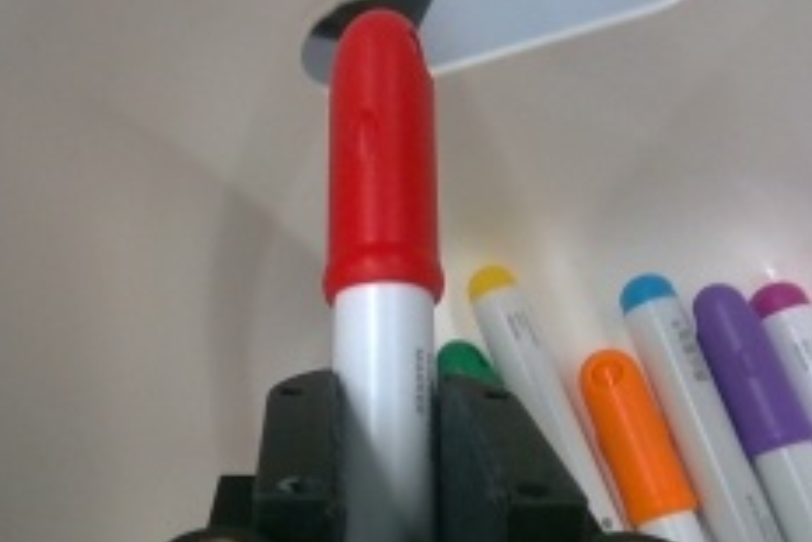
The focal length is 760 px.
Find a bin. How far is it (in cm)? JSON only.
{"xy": [792, 131], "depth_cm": 18.2}
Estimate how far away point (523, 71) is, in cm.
16.6
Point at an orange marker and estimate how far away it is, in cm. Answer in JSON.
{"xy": [659, 501], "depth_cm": 18.7}
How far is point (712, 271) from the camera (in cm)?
21.1
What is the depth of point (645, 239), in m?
0.214
